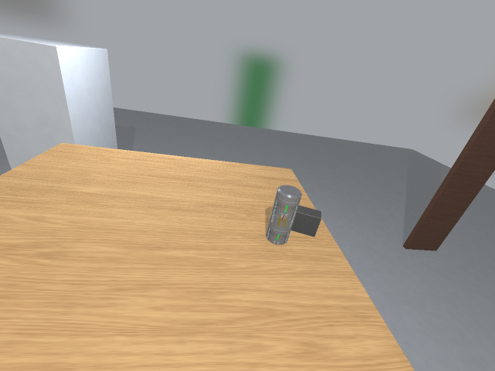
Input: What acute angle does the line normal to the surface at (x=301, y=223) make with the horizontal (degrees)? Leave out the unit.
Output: 0
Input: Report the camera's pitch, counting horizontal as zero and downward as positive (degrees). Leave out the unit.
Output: 28
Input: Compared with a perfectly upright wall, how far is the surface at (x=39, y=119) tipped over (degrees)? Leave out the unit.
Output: 0
